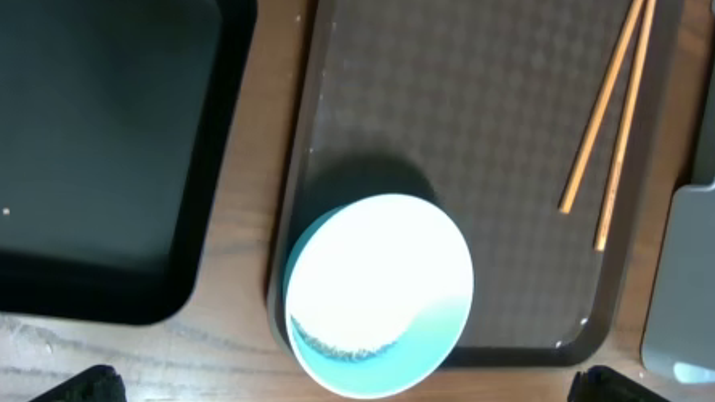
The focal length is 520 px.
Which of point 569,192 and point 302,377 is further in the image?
point 569,192

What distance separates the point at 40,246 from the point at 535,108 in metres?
0.331

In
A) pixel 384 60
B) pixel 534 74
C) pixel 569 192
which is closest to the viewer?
pixel 384 60

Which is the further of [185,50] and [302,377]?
[302,377]

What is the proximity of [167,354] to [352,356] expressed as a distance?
11.2cm

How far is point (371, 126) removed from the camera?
1.090ft

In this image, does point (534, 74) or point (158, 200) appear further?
point (534, 74)

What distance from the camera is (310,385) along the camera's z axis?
0.338 meters

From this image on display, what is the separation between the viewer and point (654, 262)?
467mm

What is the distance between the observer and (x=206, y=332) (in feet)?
0.997

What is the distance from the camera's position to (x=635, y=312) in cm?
46.3

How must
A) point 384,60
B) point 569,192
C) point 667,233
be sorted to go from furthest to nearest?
1. point 667,233
2. point 569,192
3. point 384,60

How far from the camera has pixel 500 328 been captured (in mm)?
398

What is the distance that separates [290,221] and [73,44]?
0.146 metres

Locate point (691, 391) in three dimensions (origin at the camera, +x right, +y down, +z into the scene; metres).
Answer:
(0.330, 0.188, 0.513)

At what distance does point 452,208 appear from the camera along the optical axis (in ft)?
1.200

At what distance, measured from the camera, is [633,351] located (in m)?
0.469

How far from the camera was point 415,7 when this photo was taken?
1.100ft

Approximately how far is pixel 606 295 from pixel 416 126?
0.755 ft

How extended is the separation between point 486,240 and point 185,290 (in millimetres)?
215

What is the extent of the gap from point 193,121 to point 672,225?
1.356 ft

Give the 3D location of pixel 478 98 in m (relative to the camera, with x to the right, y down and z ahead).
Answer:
(0.083, -0.070, 0.364)

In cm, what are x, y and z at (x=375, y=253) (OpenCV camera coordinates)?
(1.1, 3.3, 32.9)
